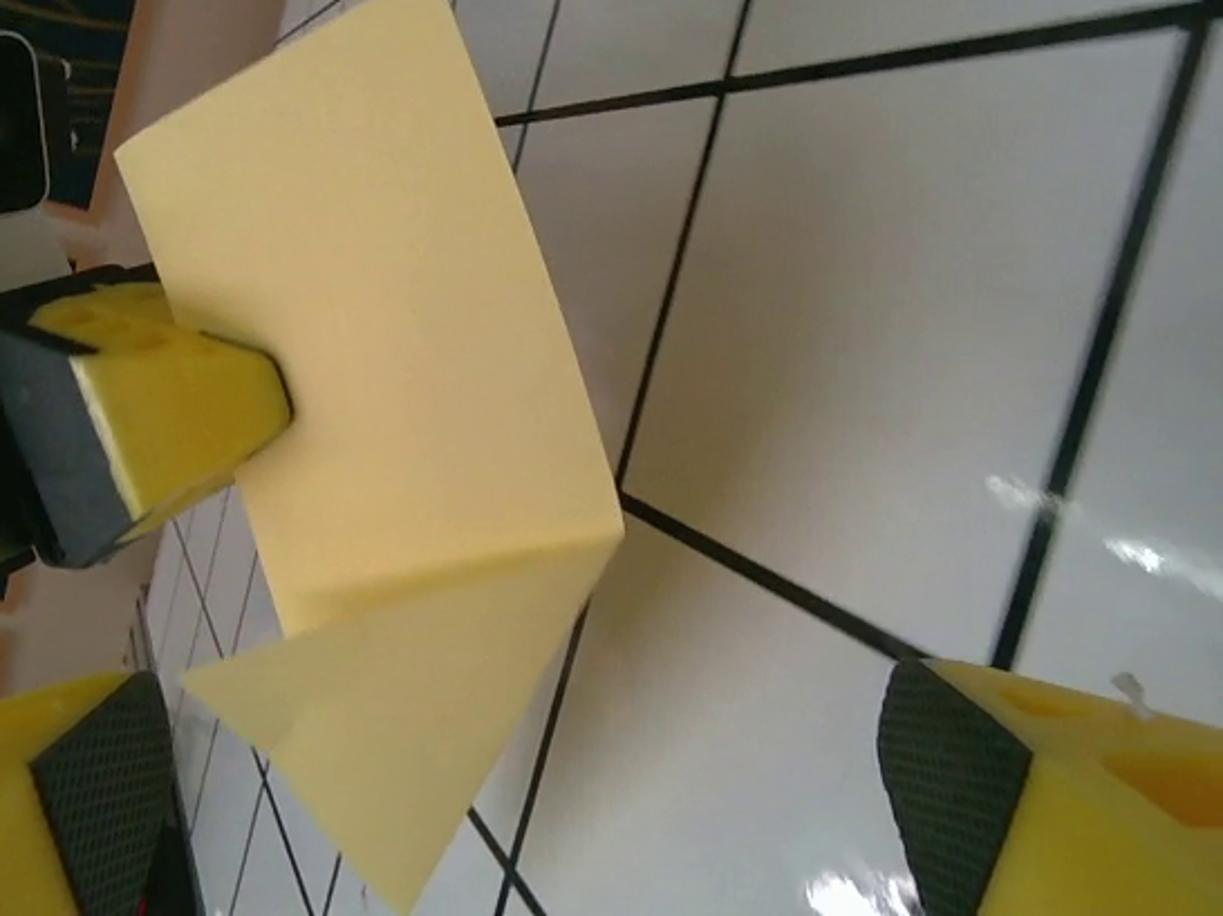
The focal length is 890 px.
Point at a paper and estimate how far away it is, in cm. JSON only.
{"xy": [395, 312], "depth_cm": 15.3}
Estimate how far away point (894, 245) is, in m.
0.156
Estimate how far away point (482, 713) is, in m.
0.169
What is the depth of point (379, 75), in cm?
13.8
